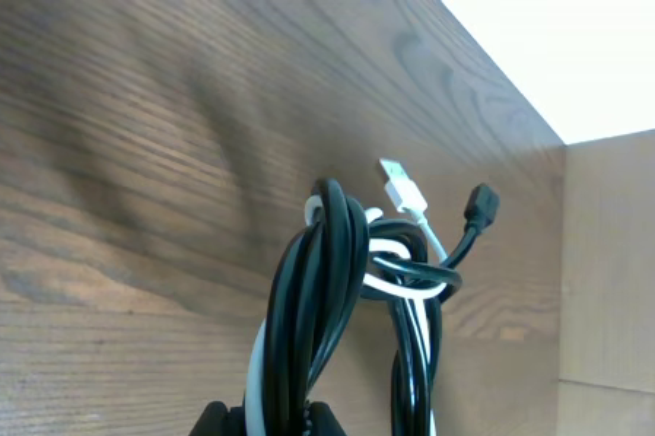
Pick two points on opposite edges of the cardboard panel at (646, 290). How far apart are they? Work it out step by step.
Real size ≈ 41.3 cm
Edge pixels: (646, 131), (646, 391)
Size in pixels = 391 − 131 = 260 px
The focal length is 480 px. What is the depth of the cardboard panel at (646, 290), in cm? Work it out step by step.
Depth = focal length × real size / size in pixels = 480 × 41.3 / 260 = 76.2 cm
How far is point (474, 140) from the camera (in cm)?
56.0
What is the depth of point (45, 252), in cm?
21.7
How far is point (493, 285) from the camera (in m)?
0.598
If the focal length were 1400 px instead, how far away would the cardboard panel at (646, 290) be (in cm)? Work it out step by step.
Depth = focal length × real size / size in pixels = 1400 × 41.3 / 260 = 222.4 cm
